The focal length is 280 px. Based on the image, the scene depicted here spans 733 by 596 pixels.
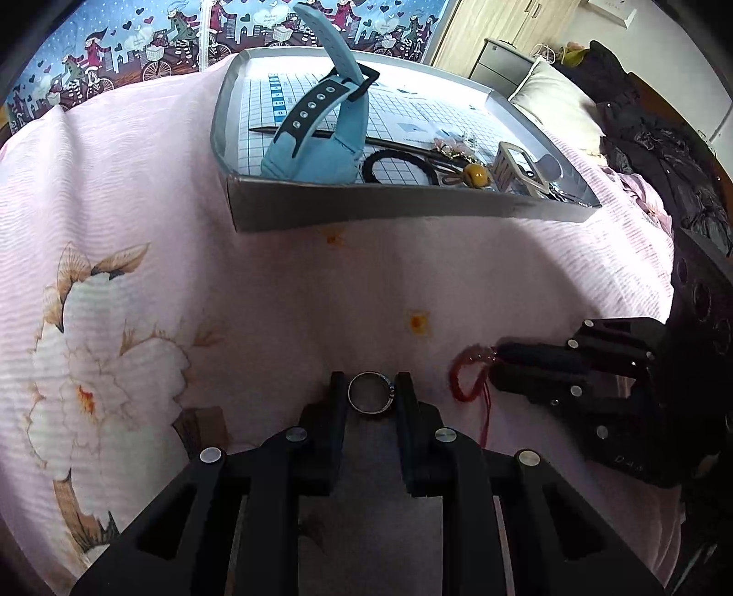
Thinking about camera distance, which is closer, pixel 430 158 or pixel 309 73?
pixel 430 158

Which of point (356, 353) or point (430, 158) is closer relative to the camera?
point (356, 353)

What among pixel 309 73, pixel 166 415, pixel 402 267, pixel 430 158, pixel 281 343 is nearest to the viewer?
pixel 166 415

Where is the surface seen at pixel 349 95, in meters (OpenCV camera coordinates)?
(-0.009, -0.098, 0.102)

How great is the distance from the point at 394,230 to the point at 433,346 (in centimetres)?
6.8

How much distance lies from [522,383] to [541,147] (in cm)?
32.7

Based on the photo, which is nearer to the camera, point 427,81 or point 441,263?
point 441,263

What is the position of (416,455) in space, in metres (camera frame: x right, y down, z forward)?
(0.014, 0.042, 0.072)

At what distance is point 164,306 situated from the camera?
3.67 inches

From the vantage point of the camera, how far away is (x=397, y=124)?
0.20 m

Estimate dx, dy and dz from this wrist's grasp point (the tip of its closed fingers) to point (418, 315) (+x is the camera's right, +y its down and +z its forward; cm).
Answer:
(2.4, -3.2, 0.2)

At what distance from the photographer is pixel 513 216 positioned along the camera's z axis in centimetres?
18.5

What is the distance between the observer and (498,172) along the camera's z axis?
0.663ft

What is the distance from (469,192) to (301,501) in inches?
6.71

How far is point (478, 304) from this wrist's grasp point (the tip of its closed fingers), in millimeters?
72

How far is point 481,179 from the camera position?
0.549ft

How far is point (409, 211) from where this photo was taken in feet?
0.50

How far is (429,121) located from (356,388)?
25.9 centimetres

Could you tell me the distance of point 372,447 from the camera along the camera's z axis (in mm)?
99

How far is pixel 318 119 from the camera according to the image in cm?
10.5

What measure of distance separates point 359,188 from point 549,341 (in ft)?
0.46

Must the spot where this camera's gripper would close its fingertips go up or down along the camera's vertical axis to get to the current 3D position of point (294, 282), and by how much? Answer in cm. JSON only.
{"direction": "up", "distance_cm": 4.7}

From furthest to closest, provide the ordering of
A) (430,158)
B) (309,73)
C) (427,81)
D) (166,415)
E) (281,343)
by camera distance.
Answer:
(427,81), (309,73), (430,158), (281,343), (166,415)

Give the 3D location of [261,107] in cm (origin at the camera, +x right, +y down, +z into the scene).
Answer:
(-8.7, -16.4, 17.4)

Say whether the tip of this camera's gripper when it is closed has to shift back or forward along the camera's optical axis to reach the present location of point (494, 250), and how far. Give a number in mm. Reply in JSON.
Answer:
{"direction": "forward", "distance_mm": 38}

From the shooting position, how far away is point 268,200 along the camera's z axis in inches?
4.42

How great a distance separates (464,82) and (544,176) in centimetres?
23.3
